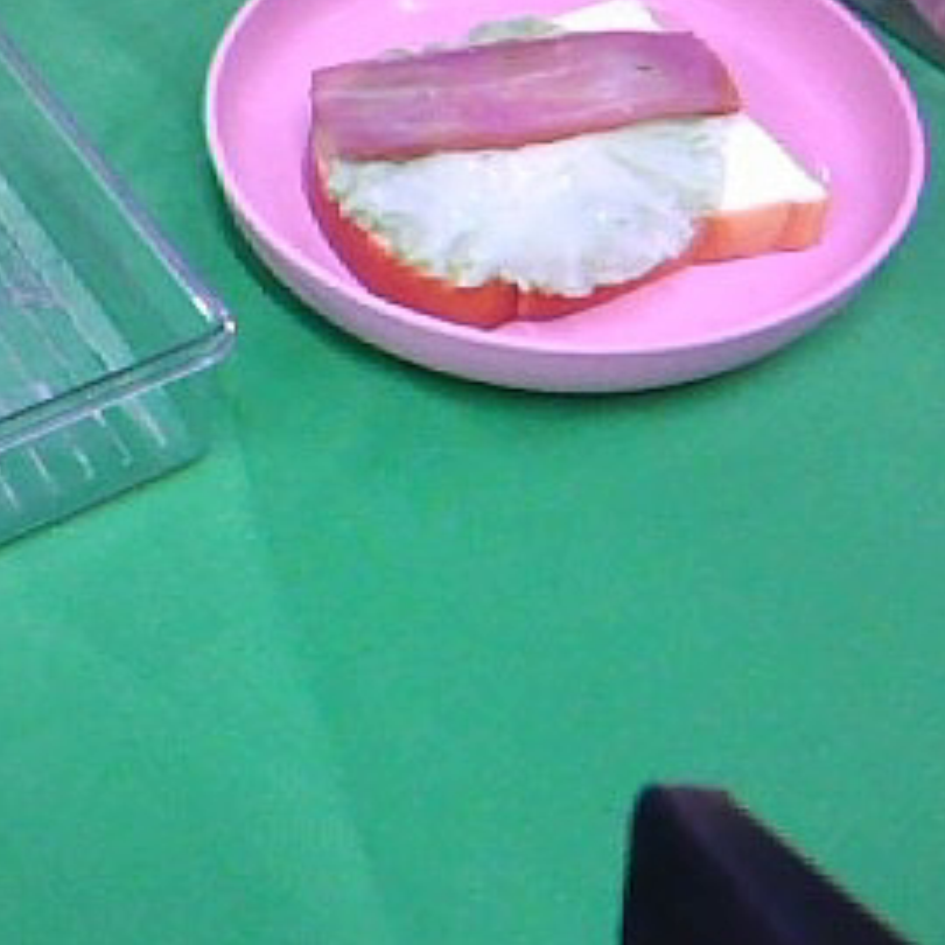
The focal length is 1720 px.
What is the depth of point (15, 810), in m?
0.40
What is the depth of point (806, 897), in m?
0.10
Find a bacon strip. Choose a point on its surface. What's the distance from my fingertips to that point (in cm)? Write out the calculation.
Where the fingertips would meet: at (236, 916), depth: about 12.1 cm
Bacon strip: at (512, 92), depth: about 51.6 cm
Ahead = object depth - fingertip depth = 51.6 - 12.1 = 39.5 cm
Right of the fingertips: about 8.2 cm
Down from the fingertips: about -14.2 cm
Straight-line distance = sqrt(ahead^2 + right^2 + down^2) = sqrt(39.5^2 + 8.2^2 + (-14.2)^2) = 42.8 cm
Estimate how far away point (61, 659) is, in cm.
42.4
